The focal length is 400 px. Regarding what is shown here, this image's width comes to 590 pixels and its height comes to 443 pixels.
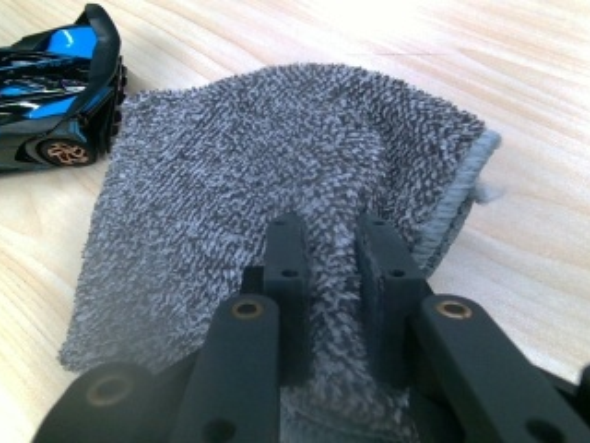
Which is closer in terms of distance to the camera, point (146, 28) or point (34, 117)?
point (34, 117)

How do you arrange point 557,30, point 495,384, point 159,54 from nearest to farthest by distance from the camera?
point 495,384 → point 557,30 → point 159,54

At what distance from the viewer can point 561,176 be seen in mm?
159

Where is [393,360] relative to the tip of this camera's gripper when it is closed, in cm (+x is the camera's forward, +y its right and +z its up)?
(-3.9, 1.0, -1.9)

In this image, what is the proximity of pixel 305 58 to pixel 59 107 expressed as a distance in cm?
11.4

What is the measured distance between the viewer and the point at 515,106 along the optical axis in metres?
0.17

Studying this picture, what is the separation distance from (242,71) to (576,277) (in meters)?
0.17

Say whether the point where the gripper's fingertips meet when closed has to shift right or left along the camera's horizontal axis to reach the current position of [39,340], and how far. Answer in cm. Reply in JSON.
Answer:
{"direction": "left", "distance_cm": 11.0}

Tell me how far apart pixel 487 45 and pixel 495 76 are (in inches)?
0.75

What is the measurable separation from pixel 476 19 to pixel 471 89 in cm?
4.4

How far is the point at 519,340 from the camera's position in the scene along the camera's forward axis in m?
0.14

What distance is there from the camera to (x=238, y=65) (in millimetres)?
203

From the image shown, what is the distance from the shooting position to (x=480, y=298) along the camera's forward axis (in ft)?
0.48

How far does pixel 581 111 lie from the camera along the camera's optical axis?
169mm

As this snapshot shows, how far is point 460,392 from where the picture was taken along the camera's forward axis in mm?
54

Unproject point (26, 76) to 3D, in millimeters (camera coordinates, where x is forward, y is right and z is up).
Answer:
(175, -119, 64)

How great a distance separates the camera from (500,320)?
0.464ft

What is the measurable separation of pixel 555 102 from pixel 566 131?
1.5 cm

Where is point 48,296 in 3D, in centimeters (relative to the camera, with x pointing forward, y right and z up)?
(16.5, -10.3, -3.1)

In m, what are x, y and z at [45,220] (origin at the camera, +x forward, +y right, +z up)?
(0.180, -0.114, 0.000)

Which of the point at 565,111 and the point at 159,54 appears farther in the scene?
the point at 159,54

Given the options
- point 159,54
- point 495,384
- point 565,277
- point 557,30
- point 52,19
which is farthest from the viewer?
point 52,19

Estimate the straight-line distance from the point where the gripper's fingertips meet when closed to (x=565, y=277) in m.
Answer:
0.10

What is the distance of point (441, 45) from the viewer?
19.2 cm

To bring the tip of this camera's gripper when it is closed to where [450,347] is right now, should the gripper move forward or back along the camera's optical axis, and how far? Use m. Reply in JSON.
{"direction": "back", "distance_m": 0.053}

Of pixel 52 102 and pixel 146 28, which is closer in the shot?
pixel 52 102

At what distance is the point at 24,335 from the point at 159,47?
155 mm
